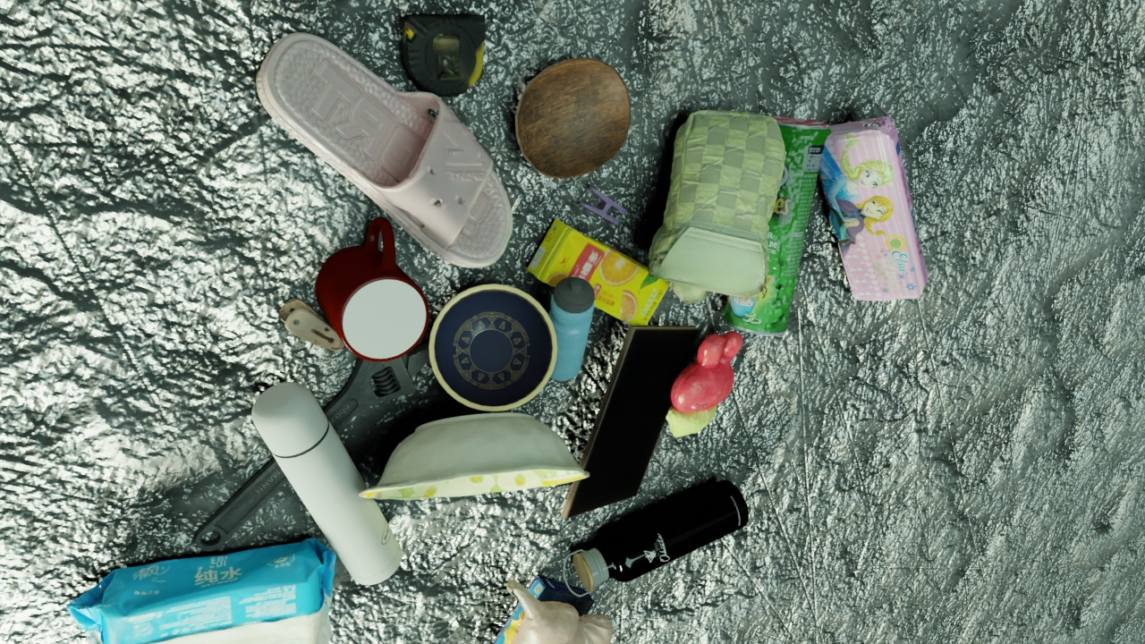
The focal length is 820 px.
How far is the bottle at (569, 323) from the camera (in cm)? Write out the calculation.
Edges: (574, 276), (564, 381)
Physical size across the view ≈ 9.8 cm
Size in the image = sqrt((574 - 564)^2 + (381 - 276)^2) = 105 px
Depth = focal length * physical size / size in the image = 820 * 9.8 / 105 = 76.5 cm
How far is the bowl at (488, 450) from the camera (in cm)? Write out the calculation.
Edges: (361, 496), (589, 473)
Physical size across the view ≈ 20.8 cm
Size in the image = sqrt((589 - 361)^2 + (496 - 473)^2) = 229 px
Depth = focal length * physical size / size in the image = 820 * 20.8 / 229 = 74.5 cm
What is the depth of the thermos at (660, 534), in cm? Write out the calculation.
Edges: (576, 574), (742, 494)
Physical size across the view ≈ 21.3 cm
Size in the image = sqrt((742 - 576)^2 + (574 - 494)^2) = 184 px
Depth = focal length * physical size / size in the image = 820 * 21.3 / 184 = 94.9 cm
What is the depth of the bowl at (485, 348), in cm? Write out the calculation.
Edges: (429, 348), (557, 348)
Physical size across the view ≈ 11.7 cm
Size in the image = 557 - 429 = 128 px
Depth = focal length * physical size / size in the image = 820 * 11.7 / 128 = 75.0 cm
